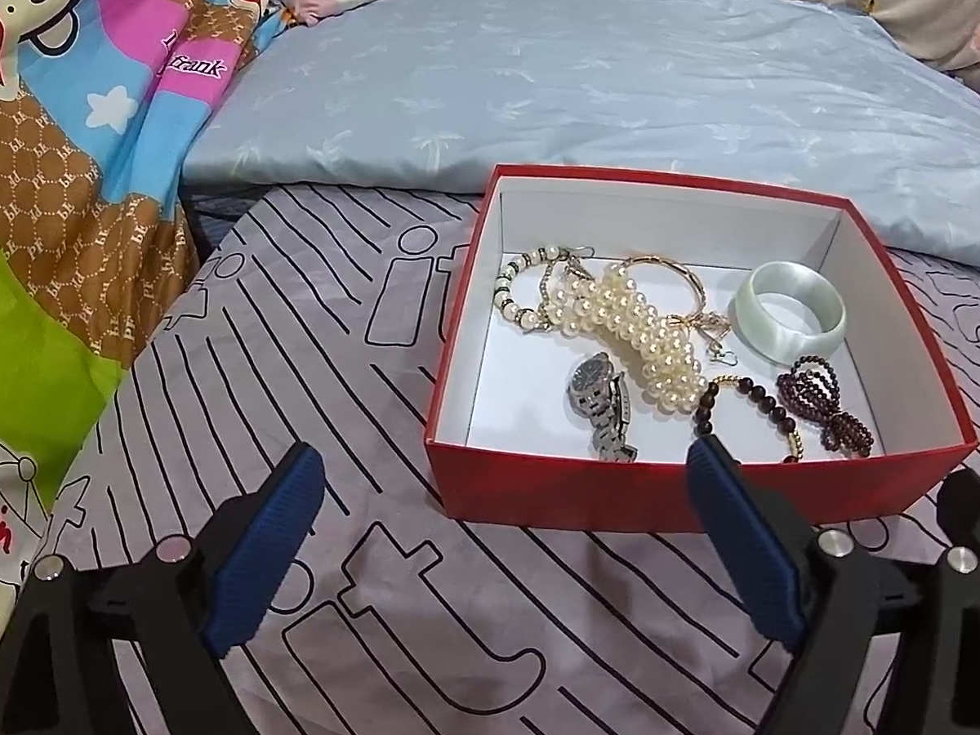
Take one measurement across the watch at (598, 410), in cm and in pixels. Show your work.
Physical size ≈ 2.4 cm
Opposite edges: (580, 415), (629, 403)
Size in the image = sqrt((629 - 580)^2 + (415 - 403)^2) = 50 px
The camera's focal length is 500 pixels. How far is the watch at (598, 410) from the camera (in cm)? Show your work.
Depth = focal length * physical size / size in the image = 500 * 2.4 / 50 = 24.0 cm
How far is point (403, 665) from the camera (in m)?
0.15
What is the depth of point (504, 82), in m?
0.46
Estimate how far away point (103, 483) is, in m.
0.20
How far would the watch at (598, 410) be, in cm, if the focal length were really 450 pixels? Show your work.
Depth = focal length * physical size / size in the image = 450 * 2.4 / 50 = 21.6 cm
